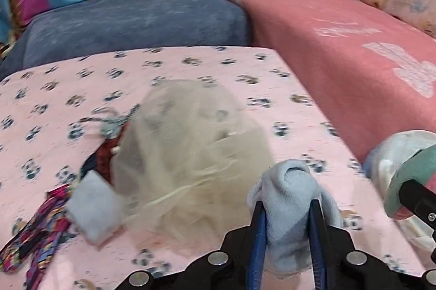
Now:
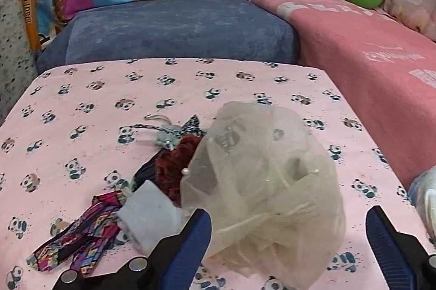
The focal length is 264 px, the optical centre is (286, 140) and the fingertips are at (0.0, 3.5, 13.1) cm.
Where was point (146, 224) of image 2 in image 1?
[91, 213]
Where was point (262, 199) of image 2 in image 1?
[186, 172]
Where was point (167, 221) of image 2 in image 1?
[109, 208]
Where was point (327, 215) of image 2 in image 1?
[251, 183]
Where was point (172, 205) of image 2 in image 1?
[113, 191]
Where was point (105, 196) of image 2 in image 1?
[56, 191]
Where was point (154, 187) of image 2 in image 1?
[97, 176]
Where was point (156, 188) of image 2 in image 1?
[99, 177]
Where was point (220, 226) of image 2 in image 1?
[147, 202]
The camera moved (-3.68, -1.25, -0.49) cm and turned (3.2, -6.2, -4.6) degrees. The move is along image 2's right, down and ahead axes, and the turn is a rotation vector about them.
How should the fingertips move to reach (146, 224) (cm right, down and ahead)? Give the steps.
Same point in image 1: (91, 213)
Lens distortion: too large to triangulate
Depth by eye ≈ 20.3 cm
Right of the camera ≈ -12.5 cm
Down from the camera ≈ 7.5 cm
Offset = (right, down, depth) − fingertips = (-12.5, 7.5, 20.3) − (0.0, 3.5, 13.1) = (-12.5, 4.0, 7.2) cm
Would closing now pinch that exact spot? no
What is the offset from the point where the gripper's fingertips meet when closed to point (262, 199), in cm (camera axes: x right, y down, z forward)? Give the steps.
Same point in image 1: (186, 172)
Lens distortion: too large to triangulate
Depth by eye ≈ 21.0 cm
Right of the camera = (x − centre x) × depth / focal length = (262 − 286) × 21.0 / 264 = -1.9 cm
Down from the camera = (y − centre y) × depth / focal length = (199 − 140) × 21.0 / 264 = 4.7 cm
Offset = (right, down, depth) − fingertips = (-1.9, 4.7, 21.0) − (0.0, 3.5, 13.1) = (-1.9, 1.2, 7.9) cm
Would closing now pinch that exact spot? no
